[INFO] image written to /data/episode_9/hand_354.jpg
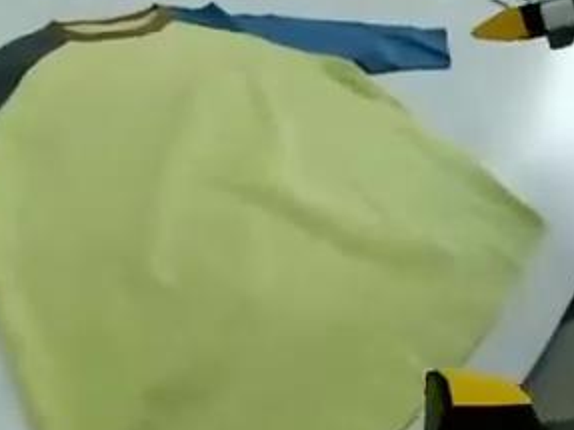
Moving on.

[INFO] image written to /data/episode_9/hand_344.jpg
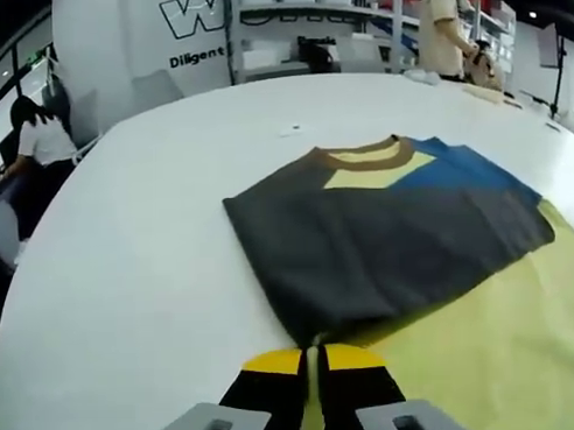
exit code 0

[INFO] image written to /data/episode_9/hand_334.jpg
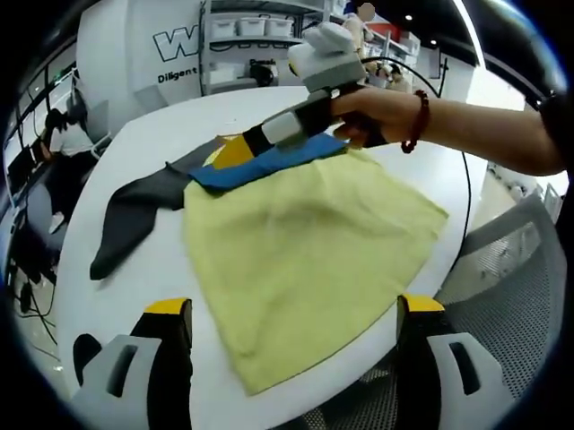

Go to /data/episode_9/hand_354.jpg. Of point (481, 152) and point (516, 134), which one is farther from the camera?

point (516, 134)

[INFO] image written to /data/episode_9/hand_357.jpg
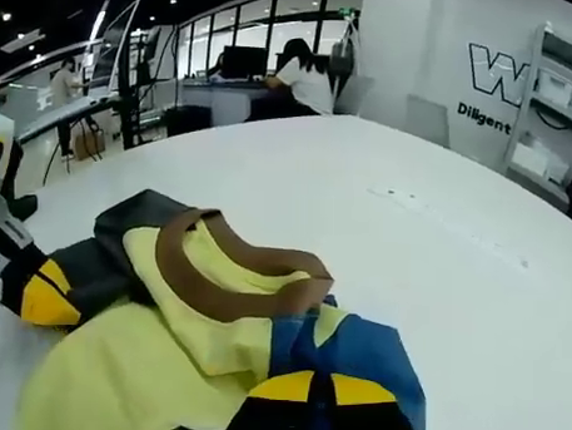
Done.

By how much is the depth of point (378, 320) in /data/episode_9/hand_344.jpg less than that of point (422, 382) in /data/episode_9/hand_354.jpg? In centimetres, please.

8.2 cm

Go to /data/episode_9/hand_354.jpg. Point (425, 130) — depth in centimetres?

36.9 cm

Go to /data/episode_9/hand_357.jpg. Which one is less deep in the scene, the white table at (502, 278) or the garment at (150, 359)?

the garment

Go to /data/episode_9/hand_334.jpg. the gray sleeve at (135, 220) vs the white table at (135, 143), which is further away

the white table

